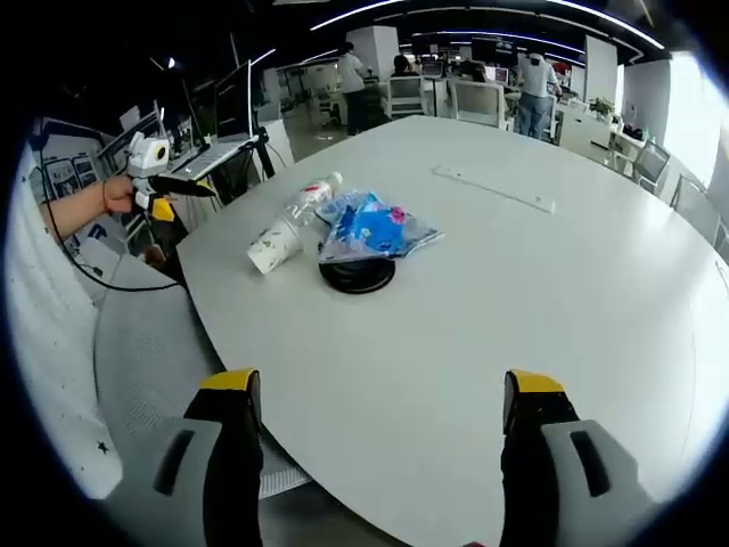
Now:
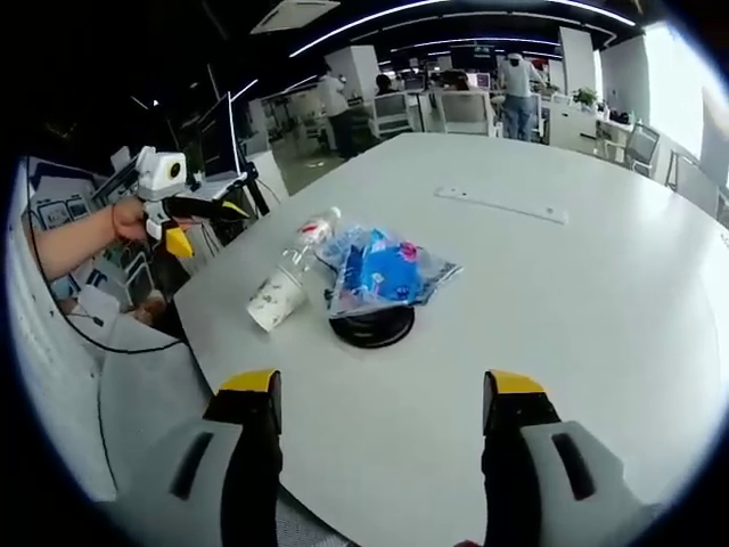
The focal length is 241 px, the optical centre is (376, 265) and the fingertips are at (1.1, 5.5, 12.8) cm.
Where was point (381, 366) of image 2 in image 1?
[362, 311]
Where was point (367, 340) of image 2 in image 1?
[351, 285]
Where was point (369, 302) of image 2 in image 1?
[355, 250]
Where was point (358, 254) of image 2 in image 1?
[351, 213]
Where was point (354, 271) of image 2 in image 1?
[346, 227]
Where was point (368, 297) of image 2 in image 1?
[355, 245]
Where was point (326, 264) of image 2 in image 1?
[323, 220]
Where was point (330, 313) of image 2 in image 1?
[320, 259]
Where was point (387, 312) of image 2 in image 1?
[371, 263]
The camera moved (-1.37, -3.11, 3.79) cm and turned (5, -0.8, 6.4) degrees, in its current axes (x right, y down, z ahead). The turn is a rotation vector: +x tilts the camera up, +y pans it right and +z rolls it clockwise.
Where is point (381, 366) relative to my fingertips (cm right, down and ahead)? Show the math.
Match in image 1: (362, 311)
Lens distortion: too large to triangulate
Depth by eye ~ 25.6 cm
Right of the camera ~ 0.5 cm
Down from the camera ~ 11.4 cm
From the fingertips = (right, down, depth) - fingertips = (0.5, 11.4, 25.6) - (1.1, 5.5, 12.8) = (-0.6, 5.9, 12.8) cm
Would closing now pinch that exact spot? no
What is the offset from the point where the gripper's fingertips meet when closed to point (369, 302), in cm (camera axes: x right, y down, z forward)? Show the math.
Match in image 1: (355, 250)
Lens distortion: small
With the camera's turn undone = (355, 250) rotated by (-5, 0.8, -6.4) degrees = (358, 273)
Shift in y = 273 - 302 = -29 px
Pixels from centre = 273 - 265 = 8 px
Depth = (focal length * move down - pixels from centre * move ahead) / shift = (241 * (-3.11) - 8 * 3.79) / (-29) = (-749.51 - 30.32) / (-29) = -779.83 / (-29) = 26.9 cm
Right of the camera = (x - centre x) * depth / focal length = (369 - 376) * 26.9 / 241 = -0.8 cm
Down from the camera = (y - centre y) * depth / focal length = (302 - 265) * 26.9 / 241 = 4.1 cm
From the fingertips = (right, down, depth) - fingertips = (-0.8, 4.1, 26.9) - (1.1, 5.5, 12.8) = (-1.9, -1.4, 14.1) cm
Would closing now pinch that exact spot? no
